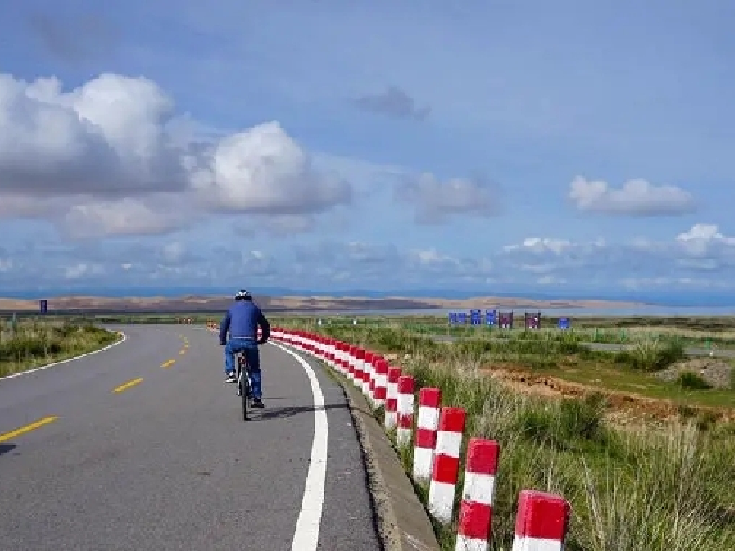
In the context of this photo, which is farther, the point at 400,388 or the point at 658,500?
the point at 400,388

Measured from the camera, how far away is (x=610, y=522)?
223 inches

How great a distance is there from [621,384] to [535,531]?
82.3 feet

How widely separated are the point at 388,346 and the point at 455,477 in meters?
33.5

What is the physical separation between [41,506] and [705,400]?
803 inches

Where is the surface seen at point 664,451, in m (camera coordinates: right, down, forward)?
(3.19, 1.89, 10.02)

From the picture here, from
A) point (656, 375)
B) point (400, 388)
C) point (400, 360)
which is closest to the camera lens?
point (400, 388)

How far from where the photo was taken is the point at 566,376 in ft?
100

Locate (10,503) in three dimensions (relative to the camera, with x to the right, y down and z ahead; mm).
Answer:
(-2851, 1826, 7400)

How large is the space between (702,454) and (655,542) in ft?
16.3

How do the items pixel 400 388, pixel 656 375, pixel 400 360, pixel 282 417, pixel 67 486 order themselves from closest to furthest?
pixel 67 486 < pixel 400 388 < pixel 282 417 < pixel 400 360 < pixel 656 375

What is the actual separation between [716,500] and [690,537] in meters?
3.67

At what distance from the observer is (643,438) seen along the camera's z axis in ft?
40.7

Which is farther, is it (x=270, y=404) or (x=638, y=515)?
(x=270, y=404)

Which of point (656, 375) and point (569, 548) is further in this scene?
point (656, 375)

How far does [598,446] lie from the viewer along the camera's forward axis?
46.8 ft

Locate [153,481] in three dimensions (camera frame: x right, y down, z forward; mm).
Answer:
(-1920, 1856, 8329)

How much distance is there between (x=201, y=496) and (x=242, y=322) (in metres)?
5.98

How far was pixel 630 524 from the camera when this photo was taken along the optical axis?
5.92 metres

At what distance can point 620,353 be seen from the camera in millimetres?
35984

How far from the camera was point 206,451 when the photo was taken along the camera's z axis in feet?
33.3

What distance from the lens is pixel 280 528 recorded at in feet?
21.6

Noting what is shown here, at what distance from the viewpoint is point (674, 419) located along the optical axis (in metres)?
18.9
